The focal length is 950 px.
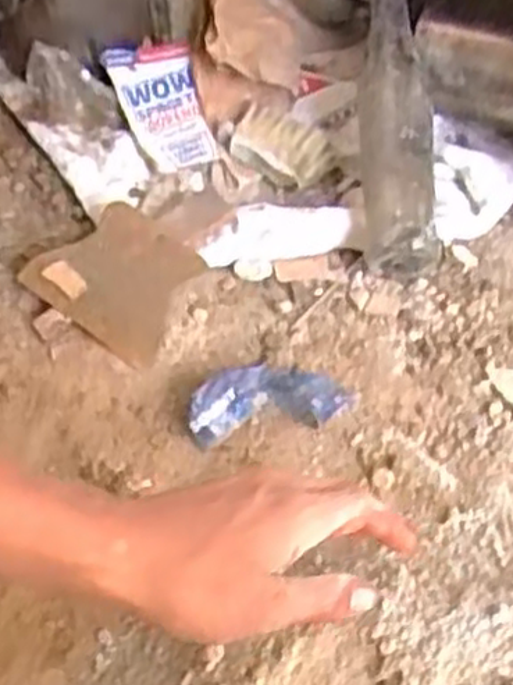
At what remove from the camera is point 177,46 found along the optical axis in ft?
3.072

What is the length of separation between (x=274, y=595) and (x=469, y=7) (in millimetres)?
733

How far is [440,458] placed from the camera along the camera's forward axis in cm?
68.8

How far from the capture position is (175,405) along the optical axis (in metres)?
0.720

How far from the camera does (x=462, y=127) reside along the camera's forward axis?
875 millimetres

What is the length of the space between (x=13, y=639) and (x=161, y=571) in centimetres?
27.2

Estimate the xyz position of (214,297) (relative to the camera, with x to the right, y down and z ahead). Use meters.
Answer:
(-0.033, -0.033, 0.789)

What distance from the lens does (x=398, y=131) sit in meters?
0.782

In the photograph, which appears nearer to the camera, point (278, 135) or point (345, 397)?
point (345, 397)

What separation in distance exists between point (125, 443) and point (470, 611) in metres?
0.291

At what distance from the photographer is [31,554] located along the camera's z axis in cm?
38.4

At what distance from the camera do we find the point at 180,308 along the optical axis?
2.551 ft

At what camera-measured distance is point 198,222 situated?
0.812 m

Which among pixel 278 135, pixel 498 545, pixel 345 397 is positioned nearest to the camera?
pixel 498 545

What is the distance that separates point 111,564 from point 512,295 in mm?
479

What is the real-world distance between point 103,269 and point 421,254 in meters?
0.253

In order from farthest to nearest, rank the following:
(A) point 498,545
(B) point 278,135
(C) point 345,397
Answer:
(B) point 278,135, (C) point 345,397, (A) point 498,545

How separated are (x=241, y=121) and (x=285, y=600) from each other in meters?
0.542

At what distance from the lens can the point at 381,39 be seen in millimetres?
829

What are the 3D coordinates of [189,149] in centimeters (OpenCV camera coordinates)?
(-5.7, -16.2, 88.1)

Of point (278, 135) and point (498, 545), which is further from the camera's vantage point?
point (278, 135)

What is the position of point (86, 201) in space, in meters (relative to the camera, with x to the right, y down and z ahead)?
(-0.144, -0.115, 0.857)
